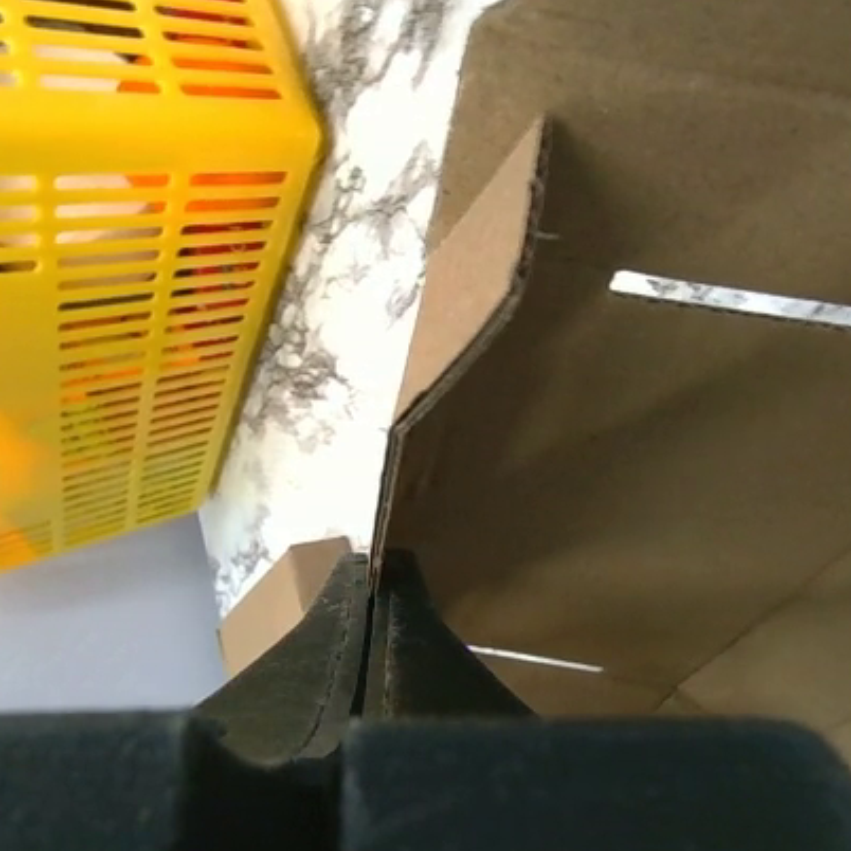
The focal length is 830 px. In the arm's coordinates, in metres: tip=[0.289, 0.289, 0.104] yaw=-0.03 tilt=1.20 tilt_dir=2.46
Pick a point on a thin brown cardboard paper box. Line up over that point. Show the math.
Thin brown cardboard paper box: pixel (816, 521)
Going straight down, the gripper lands at: (523, 545)
Offset right in the image ≈ 0.030 m
Offset up in the image ≈ 0.006 m
Image right, in the arm's axes = (cos(yaw), sin(yaw)) = (cos(-0.03), sin(-0.03)) = (1.000, -0.030)
Image up, in the arm's axes = (-sin(yaw), cos(yaw)) = (0.030, 1.000)
Move = offset right × image right + offset up × image up = 0.030 × (1.000, -0.030) + 0.006 × (0.030, 1.000) = (0.030, 0.005) m
Target = tip + move = (0.289, 0.289) + (0.030, 0.005) = (0.319, 0.294) m
Length of the move = √(0.030² + 0.005²) = 0.030 m
Already lined up (within 0.02 m)? 0.030 ≥ 0.02, so no
